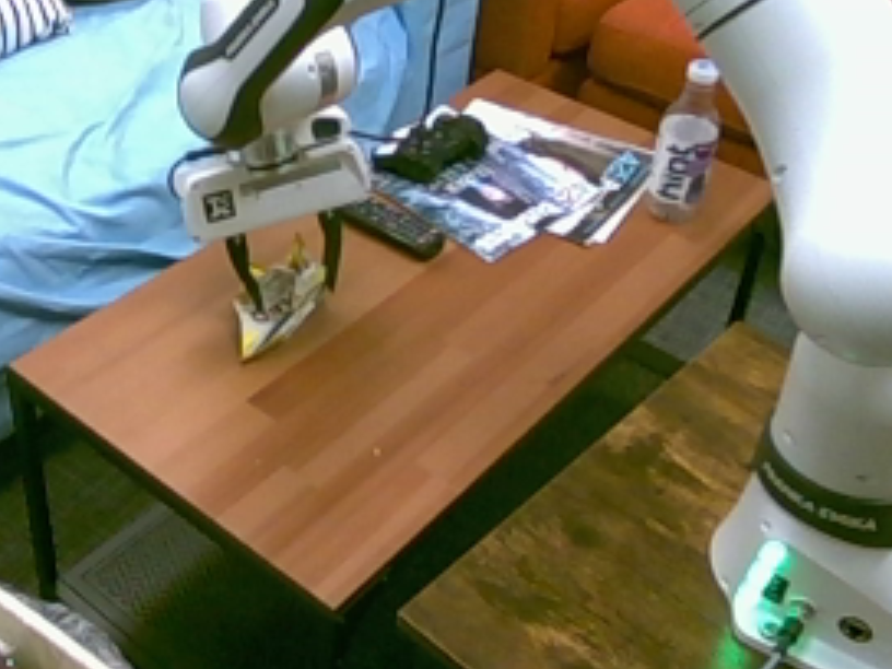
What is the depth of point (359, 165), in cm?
135.5
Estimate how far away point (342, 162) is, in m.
1.354
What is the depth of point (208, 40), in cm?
127.9
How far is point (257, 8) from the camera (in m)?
1.095
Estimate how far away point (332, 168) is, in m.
1.357
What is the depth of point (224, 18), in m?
1.260
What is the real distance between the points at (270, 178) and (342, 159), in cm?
7.8
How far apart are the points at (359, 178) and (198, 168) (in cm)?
17.0
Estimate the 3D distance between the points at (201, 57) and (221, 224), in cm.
23.3
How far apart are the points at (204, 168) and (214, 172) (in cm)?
1.4
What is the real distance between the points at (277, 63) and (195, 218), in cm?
28.0
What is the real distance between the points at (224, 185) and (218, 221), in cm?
3.9
